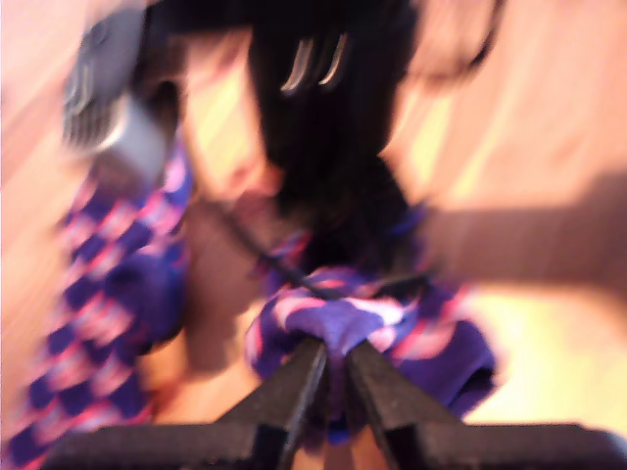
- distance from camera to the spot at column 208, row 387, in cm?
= 24.6
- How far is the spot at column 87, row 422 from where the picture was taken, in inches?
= 9.2
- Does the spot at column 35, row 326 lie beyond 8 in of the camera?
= Yes
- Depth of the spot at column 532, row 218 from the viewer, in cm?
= 26.0
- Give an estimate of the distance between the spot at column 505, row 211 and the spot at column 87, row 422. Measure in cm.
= 26.0
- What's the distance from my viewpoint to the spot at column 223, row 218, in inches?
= 11.6
